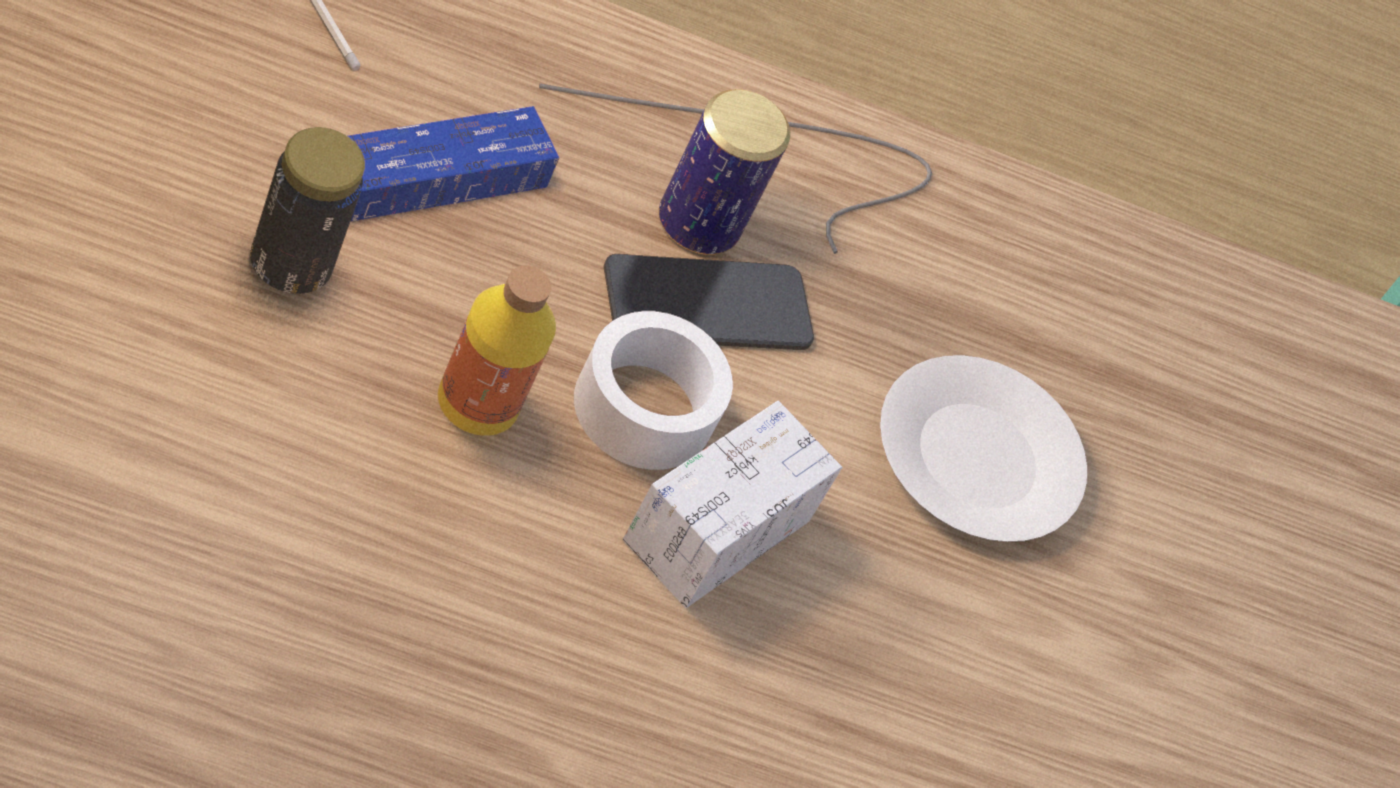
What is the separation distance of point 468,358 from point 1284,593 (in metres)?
0.647

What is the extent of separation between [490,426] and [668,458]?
0.422 feet

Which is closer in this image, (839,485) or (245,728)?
(245,728)

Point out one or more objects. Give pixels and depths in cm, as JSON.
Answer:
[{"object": "plate", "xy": [983, 448], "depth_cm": 225.3}, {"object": "box", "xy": [731, 503], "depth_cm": 206.6}]

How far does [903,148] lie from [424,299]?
44.0 centimetres

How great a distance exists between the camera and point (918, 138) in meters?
2.419

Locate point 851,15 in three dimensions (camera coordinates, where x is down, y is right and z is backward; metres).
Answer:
(-0.472, 0.189, -3.802)

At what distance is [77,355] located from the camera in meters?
2.062

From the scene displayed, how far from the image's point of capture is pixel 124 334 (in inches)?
82.03

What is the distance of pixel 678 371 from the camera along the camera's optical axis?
2.197 meters

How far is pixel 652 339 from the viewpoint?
7.146ft

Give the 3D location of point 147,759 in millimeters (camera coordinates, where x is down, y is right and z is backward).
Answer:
(229, -346, -1908)

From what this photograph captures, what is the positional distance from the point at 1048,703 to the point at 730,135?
0.464 metres

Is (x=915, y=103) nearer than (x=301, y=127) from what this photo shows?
No

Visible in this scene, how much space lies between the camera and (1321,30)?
159.70 inches

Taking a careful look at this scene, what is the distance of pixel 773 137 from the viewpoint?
2203mm

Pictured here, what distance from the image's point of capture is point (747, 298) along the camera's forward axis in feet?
7.415

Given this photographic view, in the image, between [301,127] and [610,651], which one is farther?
[301,127]
